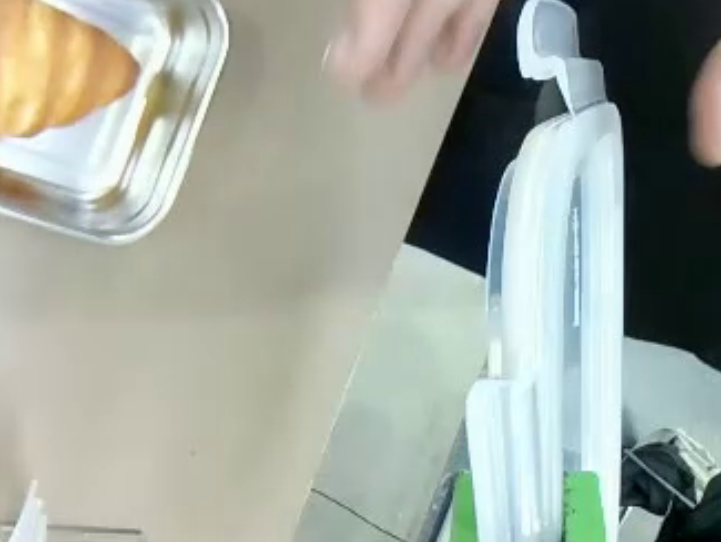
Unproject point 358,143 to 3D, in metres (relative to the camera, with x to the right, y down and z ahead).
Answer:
(-0.002, -0.078, 0.487)

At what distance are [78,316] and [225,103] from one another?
0.139 m

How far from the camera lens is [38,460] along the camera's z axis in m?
0.419

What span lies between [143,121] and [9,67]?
92 mm

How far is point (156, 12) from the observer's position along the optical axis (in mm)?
391

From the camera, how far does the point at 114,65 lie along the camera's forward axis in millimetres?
362

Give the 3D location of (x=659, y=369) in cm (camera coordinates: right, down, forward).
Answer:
(94.4, 31.6, 240.6)

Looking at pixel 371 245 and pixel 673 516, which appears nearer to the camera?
pixel 371 245

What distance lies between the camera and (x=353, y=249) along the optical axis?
19.94 inches

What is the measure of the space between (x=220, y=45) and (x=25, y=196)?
12.0 centimetres

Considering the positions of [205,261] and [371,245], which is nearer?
[205,261]

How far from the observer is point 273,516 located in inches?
20.64

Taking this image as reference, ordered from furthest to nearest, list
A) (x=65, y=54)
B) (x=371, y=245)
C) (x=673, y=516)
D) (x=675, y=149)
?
(x=673, y=516) > (x=371, y=245) > (x=675, y=149) > (x=65, y=54)

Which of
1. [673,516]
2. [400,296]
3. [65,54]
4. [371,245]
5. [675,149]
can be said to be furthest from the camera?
[673,516]

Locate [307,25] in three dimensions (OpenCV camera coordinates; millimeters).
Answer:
(-33, -140, 446)

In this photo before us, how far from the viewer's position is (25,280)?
393 mm

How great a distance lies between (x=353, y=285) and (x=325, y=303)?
0.023 meters

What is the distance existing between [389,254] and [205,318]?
0.132 m

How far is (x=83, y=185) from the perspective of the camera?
15.59 inches

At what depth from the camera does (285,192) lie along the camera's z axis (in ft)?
1.533

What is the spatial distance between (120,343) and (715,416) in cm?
273.7

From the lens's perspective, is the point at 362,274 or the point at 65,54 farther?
the point at 362,274

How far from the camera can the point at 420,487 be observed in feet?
6.273
